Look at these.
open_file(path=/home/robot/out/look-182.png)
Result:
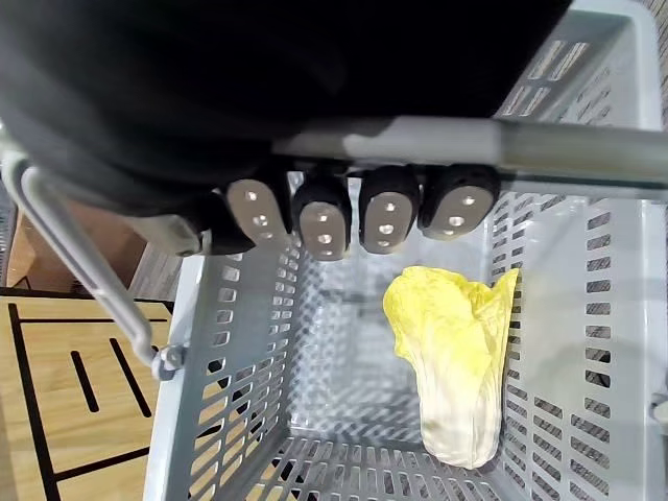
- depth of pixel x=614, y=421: 14.5 cm
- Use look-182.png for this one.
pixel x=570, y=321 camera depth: 18.8 cm
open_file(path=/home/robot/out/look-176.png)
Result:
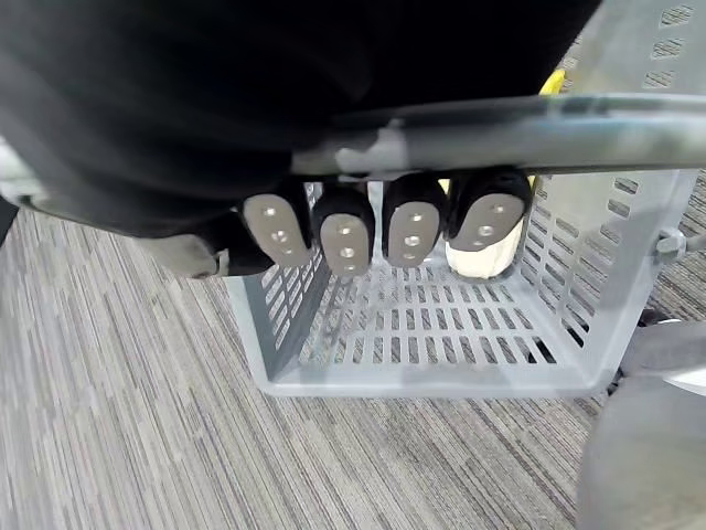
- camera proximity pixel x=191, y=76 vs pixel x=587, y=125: pixel x=191, y=76
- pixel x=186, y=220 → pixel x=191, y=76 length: 2.9 cm
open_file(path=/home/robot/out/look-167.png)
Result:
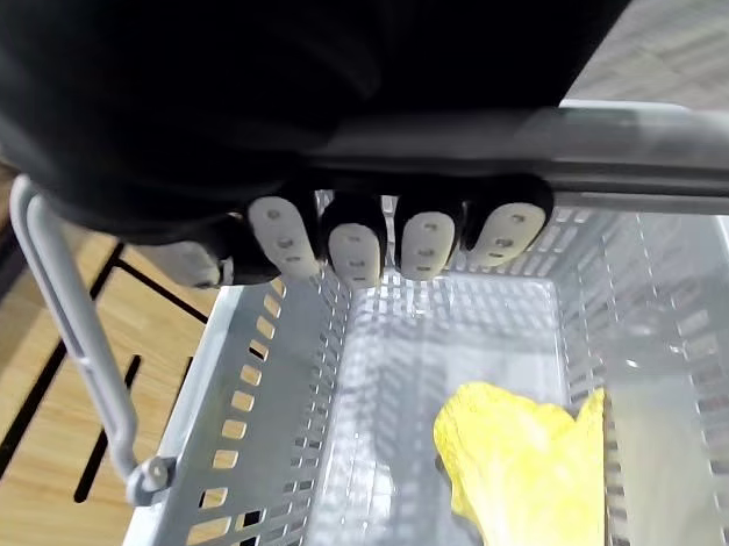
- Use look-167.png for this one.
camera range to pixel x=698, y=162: 6.4 cm
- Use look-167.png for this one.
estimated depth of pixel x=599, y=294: 25.2 cm
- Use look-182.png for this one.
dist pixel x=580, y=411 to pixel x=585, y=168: 17.2 cm
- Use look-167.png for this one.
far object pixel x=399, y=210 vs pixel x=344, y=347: pixel x=344, y=347
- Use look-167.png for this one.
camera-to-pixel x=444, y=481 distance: 26.9 cm
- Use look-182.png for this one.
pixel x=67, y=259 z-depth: 8.7 cm
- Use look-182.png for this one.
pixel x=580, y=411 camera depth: 17.3 cm
